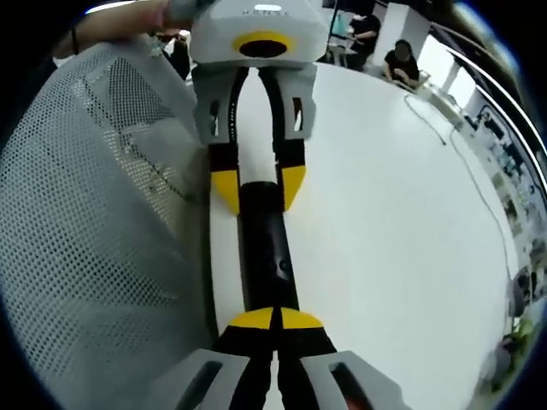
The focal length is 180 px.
Order the point at x=419, y=156 and the point at x=307, y=309 by distance to the camera: which is closest? Answer in a sentence.
Answer: The point at x=307, y=309 is the nearer one.
Camera distance of the point at x=414, y=135? Tell me briefly.
Answer: About 30.4 centimetres.
When you look at this photo, can you tell me which of the two, the point at x=238, y=87 or the point at x=252, y=106, is positioned farther away from the camera that took it? Answer in a sentence.
Answer: I think the point at x=252, y=106.
